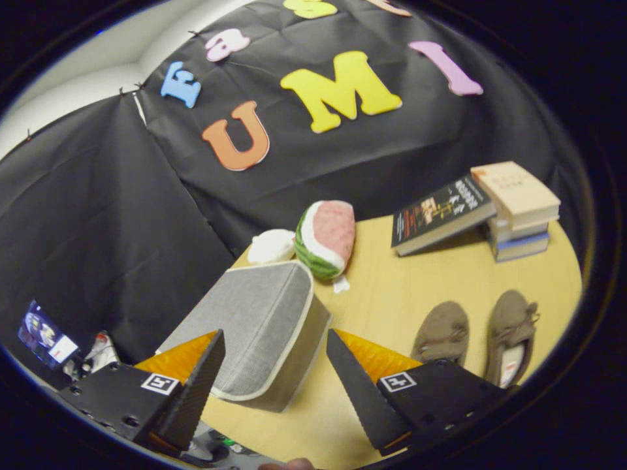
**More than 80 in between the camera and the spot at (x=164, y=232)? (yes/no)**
no

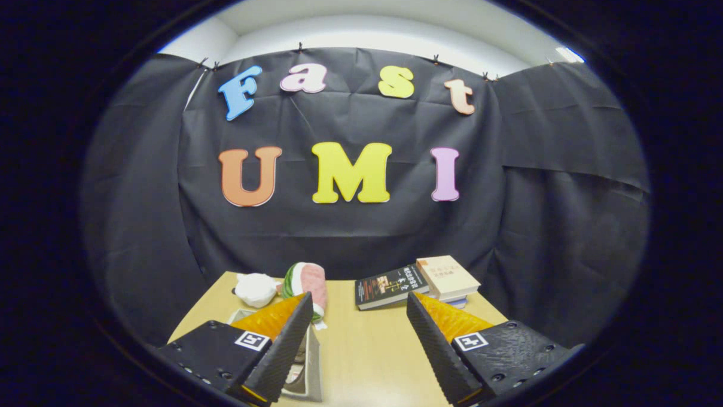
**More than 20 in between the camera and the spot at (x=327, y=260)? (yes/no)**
yes

